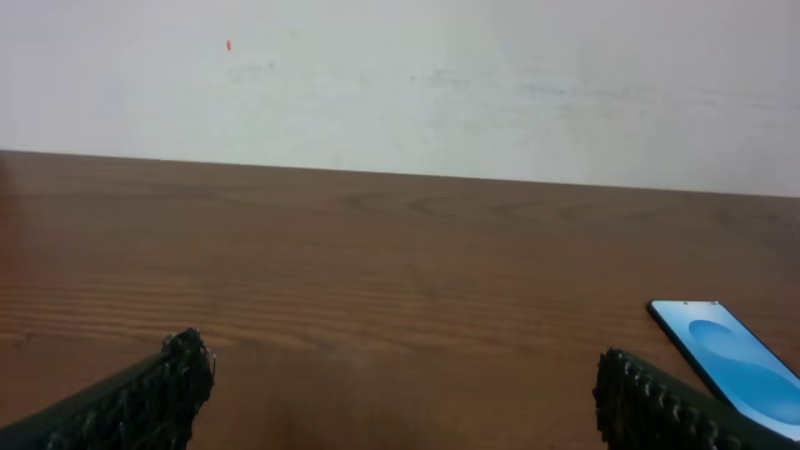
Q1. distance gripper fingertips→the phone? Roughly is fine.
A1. Roughly 36 cm

